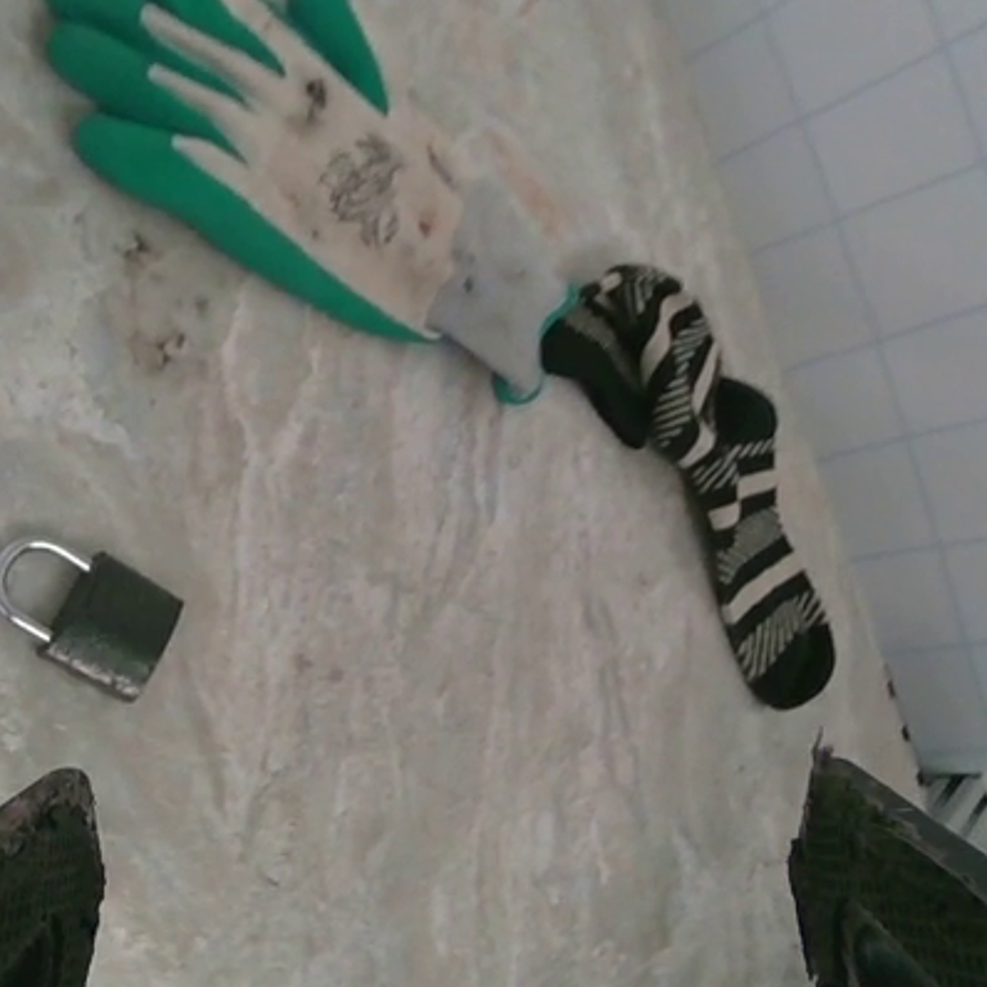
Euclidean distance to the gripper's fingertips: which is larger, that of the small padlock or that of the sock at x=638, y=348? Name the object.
sock

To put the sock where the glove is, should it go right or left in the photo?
left

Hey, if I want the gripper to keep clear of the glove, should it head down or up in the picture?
down

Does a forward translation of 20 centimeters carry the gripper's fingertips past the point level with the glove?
no

